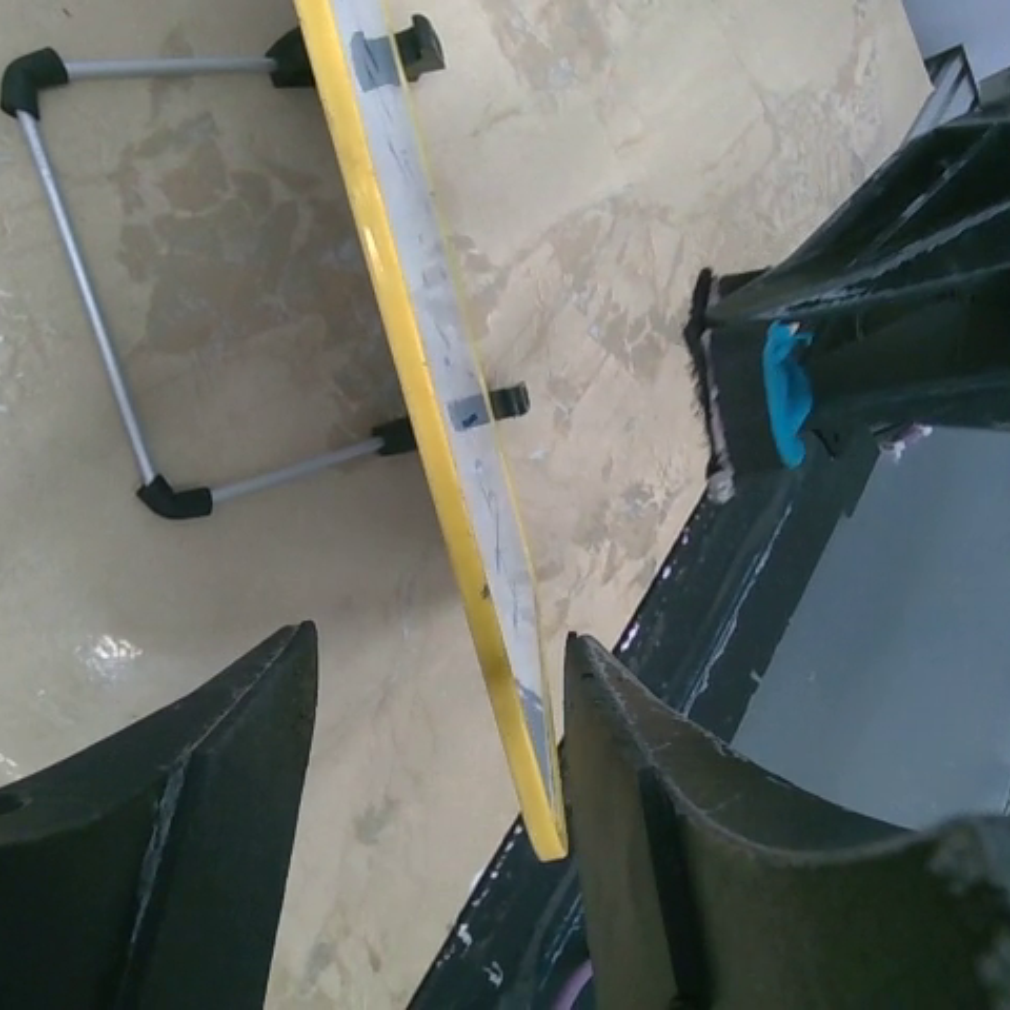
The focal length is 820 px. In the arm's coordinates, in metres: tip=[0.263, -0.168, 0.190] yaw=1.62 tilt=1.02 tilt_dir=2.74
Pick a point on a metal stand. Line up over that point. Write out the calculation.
Metal stand: pixel (41, 72)
Spot straight below the gripper: (164, 590)
Error right in the picture ≈ -0.046 m
Error up in the picture ≈ 0.169 m
Picture right, in the arm's axes = (cos(yaw), sin(yaw)) = (cos(1.62), sin(1.62)) = (-0.049, 0.999)
Picture up, in the arm's axes = (-sin(yaw), cos(yaw)) = (-0.999, -0.049)
Move = error right × picture right + error up × picture up = -0.046 × (-0.049, 0.999) + 0.169 × (-0.999, -0.049) = (-0.167, -0.054) m
Goal = tip + move = (0.263, -0.168) + (-0.167, -0.054) = (0.096, -0.222) m
Length of the move = √((-0.167)² + (-0.054)²) = 0.176 m
Lined up before moving (within 0.02 m)? 0.176 ≥ 0.02, so no
